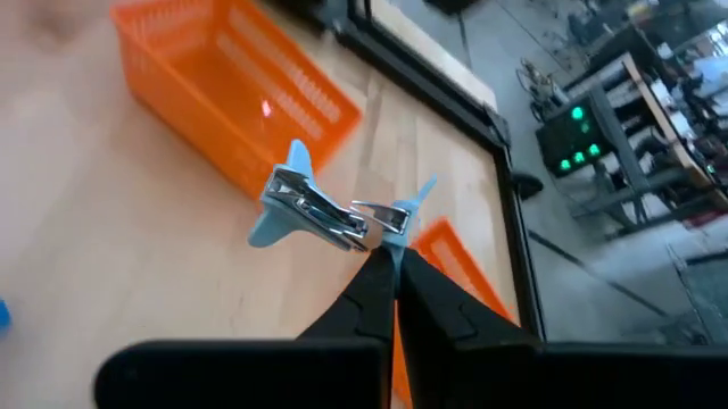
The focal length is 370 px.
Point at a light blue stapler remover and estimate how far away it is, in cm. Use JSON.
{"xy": [299, 209], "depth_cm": 11.4}
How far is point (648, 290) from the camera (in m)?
3.225
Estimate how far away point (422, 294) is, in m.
0.075
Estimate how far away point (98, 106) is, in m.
0.239
